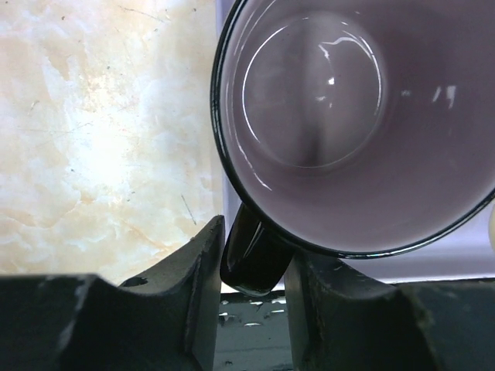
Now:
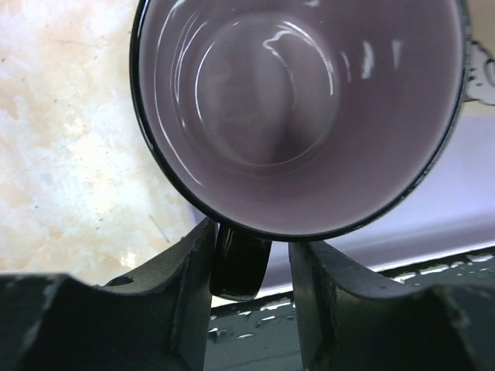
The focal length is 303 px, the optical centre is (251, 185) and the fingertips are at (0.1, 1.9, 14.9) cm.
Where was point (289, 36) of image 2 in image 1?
[350, 44]
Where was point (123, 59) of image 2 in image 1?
[182, 35]
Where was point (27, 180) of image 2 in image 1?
[67, 142]
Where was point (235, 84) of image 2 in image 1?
[284, 79]
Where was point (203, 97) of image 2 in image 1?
[250, 85]
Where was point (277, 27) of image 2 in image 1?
[342, 32]
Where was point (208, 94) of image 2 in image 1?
[255, 84]
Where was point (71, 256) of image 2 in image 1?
[98, 223]
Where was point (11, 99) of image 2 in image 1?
[64, 59]
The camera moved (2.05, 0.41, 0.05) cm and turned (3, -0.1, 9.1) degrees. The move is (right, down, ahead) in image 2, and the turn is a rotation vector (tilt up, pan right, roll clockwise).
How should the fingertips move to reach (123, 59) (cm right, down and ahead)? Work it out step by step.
Match in image 1: (182, 35)
Lens distortion: small
With the camera's turn undone = (182, 35) rotated by (-3, 0.1, -9.1) degrees = (163, 67)
Parallax in x = 163 - 123 = 40 px
Pixels from centre = 163 - 251 = -88 px
Depth = (focal length * move right - pixels from centre * move ahead) / parallax = (303 * 2.05 - (-88) * 0.05) / 40 = (621.15 - (-4.4)) / 40 = 625.55 / 40 = 15.6 cm
Right of the camera ~ -6.7 cm
Down from the camera ~ -6.6 cm
From the fingertips = (right, down, depth) - fingertips = (-6.7, -6.6, 15.6) - (0.1, 1.9, 14.9) = (-6.8, -8.5, 0.7) cm
Is that point where the fingertips would close? no
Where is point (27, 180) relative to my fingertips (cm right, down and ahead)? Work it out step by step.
Match in image 1: (67, 142)
Lens distortion: small
With the camera's turn undone = (67, 142) rotated by (-3, 0.1, -9.1) degrees = (65, 187)
Parallax in x = 65 - 27 = 38 px
Pixels from centre = 65 - 251 = -186 px
Depth = (focal length * move right - pixels from centre * move ahead) / parallax = (303 * 2.05 - (-186) * 0.05) / 38 = (621.15 - (-9.3)) / 38 = 630.45 / 38 = 16.6 cm
Right of the camera ~ -12.5 cm
Down from the camera ~ -0.3 cm
From the fingertips = (right, down, depth) - fingertips = (-12.5, -0.3, 16.6) - (0.1, 1.9, 14.9) = (-12.6, -2.2, 1.7) cm
Is that point where the fingertips would close? no
